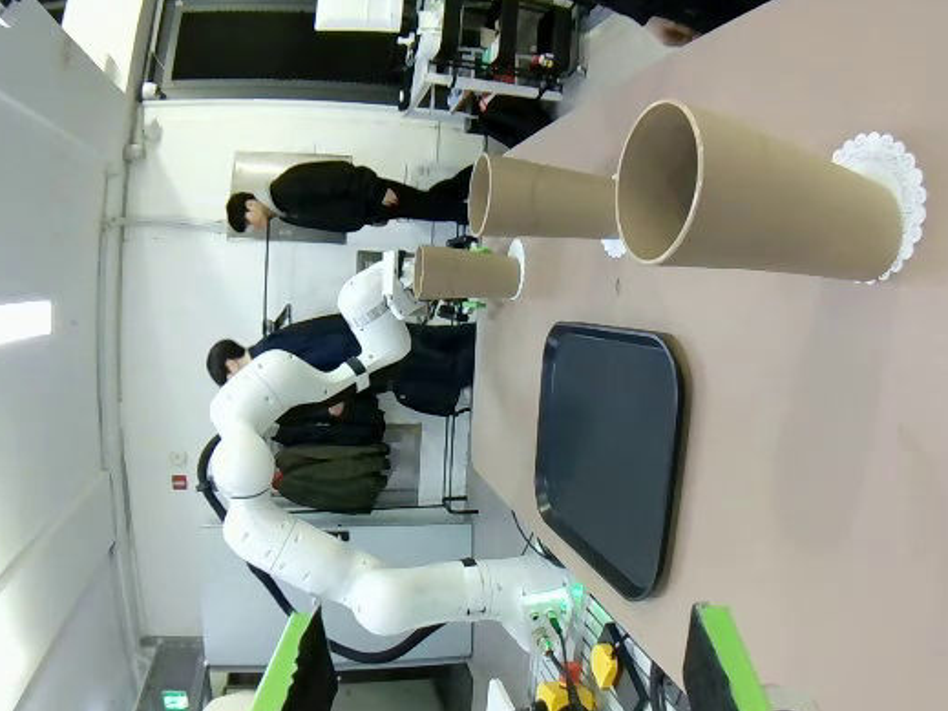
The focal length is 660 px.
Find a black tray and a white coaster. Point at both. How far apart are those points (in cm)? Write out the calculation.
Black tray: at (610, 384), depth ≈ 71.0 cm
White coaster: at (875, 156), depth ≈ 33.3 cm
Difference in the image plane ≈ 15.8 cm
Depth difference = 71.0 − 33.3 = 37.7 cm
Distance = √(difference in the image plane² + depth difference²) = √(15.8² + 37.7²) = 40.9 cm
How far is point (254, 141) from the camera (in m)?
3.808
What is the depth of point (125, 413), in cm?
408.8
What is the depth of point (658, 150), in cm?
33.5
